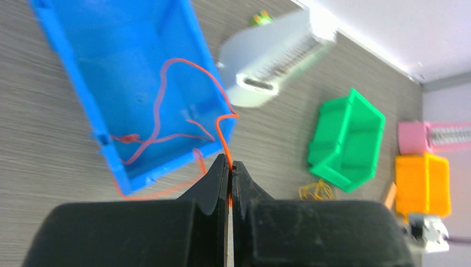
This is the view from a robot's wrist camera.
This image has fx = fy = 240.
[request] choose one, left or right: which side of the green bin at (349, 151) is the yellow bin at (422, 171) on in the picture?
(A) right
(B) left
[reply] (A)
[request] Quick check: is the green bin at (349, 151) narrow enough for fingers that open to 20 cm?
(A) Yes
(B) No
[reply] (A)
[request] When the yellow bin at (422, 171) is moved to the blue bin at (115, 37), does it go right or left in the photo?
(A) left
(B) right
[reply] (A)
